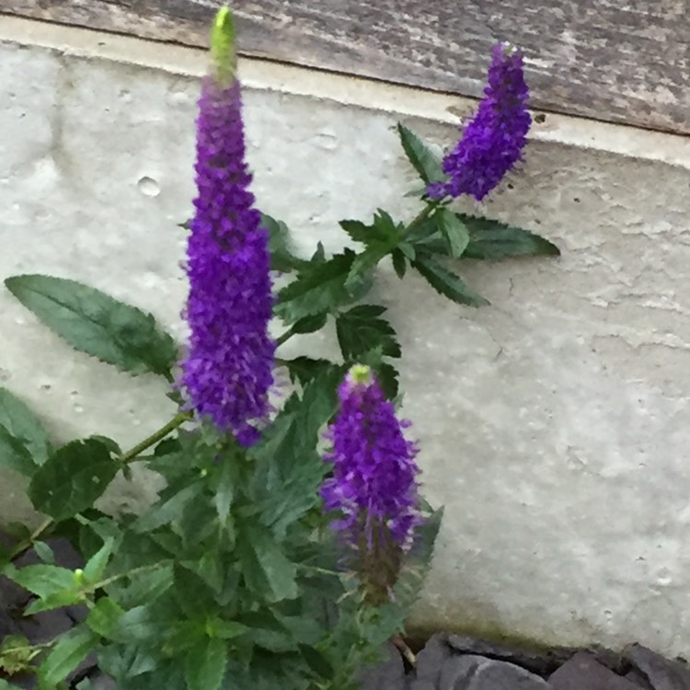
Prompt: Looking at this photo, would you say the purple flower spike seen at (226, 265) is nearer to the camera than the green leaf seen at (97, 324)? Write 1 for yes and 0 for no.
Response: 1

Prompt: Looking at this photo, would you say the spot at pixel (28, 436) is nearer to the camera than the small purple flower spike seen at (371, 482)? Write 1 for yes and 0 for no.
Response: 0

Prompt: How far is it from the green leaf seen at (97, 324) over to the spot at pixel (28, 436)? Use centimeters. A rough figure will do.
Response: 6 centimeters

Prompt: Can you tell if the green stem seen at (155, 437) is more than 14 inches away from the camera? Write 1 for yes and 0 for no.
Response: 1

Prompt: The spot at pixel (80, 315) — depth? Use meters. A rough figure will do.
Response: 0.50 meters

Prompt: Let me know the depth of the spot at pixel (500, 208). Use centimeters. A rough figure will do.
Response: 47 centimeters

